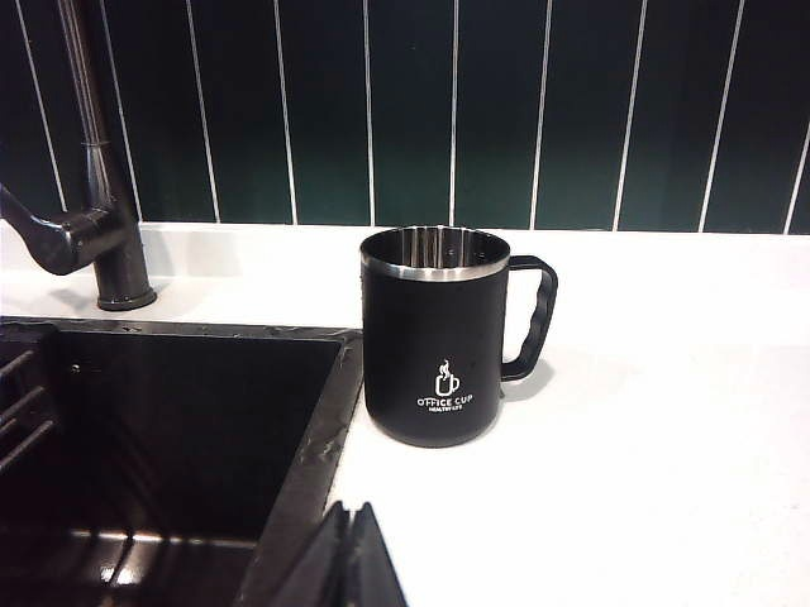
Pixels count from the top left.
In reality, the black mug @ 436,338 is 4.5 inches wide.
The distance from the sink @ 176,430 to the black mug @ 436,338 is 11.7 inches.
In this image, the depth of the sink @ 176,430 is roughly 19.2 inches.
The black mug @ 436,338 sits 11.8 inches from the camera.
